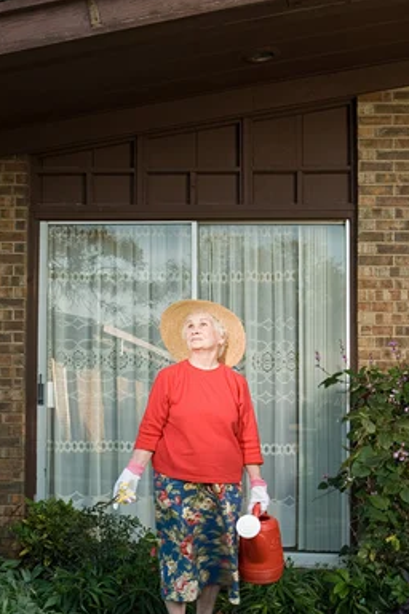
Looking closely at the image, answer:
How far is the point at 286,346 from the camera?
258 inches

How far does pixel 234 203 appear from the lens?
6574 millimetres

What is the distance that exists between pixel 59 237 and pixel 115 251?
1.24 ft

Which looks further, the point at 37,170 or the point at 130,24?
the point at 37,170

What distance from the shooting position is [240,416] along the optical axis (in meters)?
4.98

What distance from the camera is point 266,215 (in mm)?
6539

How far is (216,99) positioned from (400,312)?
68.5 inches

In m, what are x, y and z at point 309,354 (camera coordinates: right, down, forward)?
(0.66, 0.30, 6.53)

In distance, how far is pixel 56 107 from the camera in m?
6.27

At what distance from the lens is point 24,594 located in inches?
221

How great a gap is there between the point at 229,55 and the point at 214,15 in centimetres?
80

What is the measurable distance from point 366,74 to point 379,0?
117cm

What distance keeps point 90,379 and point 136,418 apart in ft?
1.26

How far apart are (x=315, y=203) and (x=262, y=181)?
362 millimetres

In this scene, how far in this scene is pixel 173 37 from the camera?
5.32 meters

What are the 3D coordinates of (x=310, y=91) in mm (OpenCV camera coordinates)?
(657, -1328, 6478)

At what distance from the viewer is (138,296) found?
667 centimetres

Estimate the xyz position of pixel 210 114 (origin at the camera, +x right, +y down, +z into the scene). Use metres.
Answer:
(0.04, -1.20, 6.52)

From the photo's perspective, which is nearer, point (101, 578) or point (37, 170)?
point (101, 578)

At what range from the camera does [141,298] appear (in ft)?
21.9
